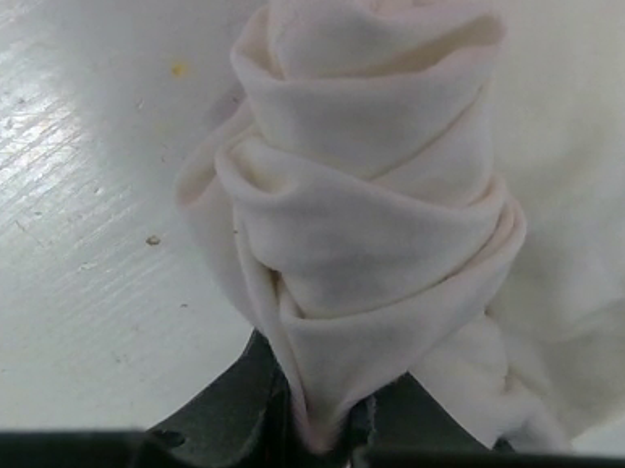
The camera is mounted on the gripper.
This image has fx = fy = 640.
> Give the depth of the point at (114,410) relative to the camera.
[1] 186mm
[2] 45mm
[3] 379mm
[4] 91mm
1
> depth of the tight roll located at (366,229)
[1] 104mm
[2] 56mm
1
> The point at (107,224) closer than 370mm to the lens?
[1] No
[2] Yes
2
> Where along the depth axis is the point at (258,174), counting from the camera?
[1] 167mm
[2] 257mm
[3] 109mm
3
